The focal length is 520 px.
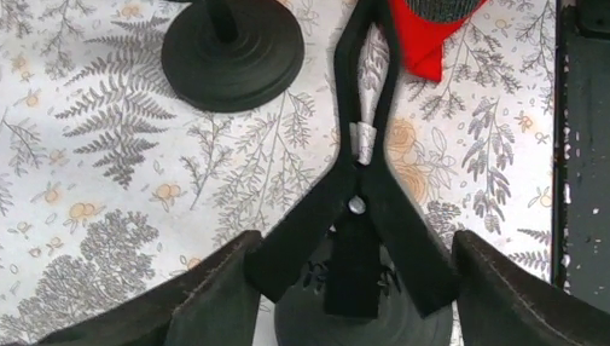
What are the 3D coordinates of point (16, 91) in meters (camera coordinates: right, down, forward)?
(-0.224, -0.064, 0.434)

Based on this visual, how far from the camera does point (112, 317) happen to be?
0.292ft

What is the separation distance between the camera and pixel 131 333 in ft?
0.253

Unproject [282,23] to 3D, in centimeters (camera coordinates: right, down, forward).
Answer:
(-1.7, -11.9, 41.8)

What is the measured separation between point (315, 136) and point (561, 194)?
0.181 metres

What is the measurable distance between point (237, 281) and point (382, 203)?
0.038 metres

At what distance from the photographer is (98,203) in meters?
0.382

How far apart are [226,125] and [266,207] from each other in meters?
0.075

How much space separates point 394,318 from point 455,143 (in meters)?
0.138

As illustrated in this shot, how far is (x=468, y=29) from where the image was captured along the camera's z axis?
415 millimetres

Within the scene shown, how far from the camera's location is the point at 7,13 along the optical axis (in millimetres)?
473

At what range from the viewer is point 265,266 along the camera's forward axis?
129 mm

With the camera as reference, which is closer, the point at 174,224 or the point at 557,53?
the point at 174,224

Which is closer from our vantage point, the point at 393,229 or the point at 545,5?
the point at 393,229

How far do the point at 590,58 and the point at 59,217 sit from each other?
0.413 m

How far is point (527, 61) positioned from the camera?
395 millimetres

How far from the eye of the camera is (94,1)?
470 millimetres

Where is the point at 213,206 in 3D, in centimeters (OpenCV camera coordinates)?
(-6.2, 2.3, 37.1)

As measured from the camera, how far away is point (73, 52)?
446 millimetres

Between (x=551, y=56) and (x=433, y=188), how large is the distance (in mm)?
154

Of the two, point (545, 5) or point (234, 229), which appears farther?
point (545, 5)

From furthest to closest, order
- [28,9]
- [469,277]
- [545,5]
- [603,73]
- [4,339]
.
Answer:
1. [28,9]
2. [545,5]
3. [603,73]
4. [4,339]
5. [469,277]

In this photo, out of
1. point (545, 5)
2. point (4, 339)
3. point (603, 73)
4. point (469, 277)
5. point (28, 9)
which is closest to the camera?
point (469, 277)
